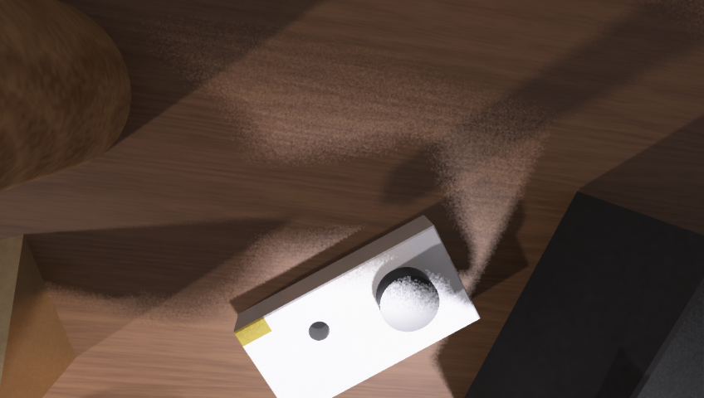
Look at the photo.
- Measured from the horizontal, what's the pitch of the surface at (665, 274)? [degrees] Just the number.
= 90
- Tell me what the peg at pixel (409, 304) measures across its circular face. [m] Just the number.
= 0.018
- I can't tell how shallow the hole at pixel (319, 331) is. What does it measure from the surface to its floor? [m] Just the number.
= 0.007
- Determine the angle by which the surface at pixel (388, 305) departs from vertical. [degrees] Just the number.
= 90
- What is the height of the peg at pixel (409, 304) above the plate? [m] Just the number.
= 0.007
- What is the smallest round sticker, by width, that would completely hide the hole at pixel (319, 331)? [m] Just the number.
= 0.006
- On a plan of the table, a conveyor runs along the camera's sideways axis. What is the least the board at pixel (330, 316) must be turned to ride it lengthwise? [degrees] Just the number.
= 28
